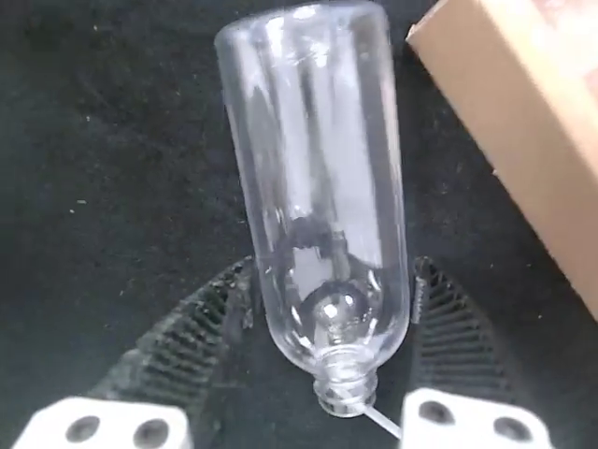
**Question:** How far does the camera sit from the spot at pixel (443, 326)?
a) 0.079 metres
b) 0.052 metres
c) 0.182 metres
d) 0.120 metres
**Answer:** d

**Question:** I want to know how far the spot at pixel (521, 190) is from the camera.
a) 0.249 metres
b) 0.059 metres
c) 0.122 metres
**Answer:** c

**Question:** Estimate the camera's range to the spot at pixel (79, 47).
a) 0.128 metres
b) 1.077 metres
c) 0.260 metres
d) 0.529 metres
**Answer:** a

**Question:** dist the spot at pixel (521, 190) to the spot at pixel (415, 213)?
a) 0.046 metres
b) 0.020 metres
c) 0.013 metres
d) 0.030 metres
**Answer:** d

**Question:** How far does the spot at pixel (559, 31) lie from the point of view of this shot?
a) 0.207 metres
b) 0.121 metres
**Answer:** b

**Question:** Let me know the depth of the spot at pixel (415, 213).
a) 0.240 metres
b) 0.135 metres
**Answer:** b

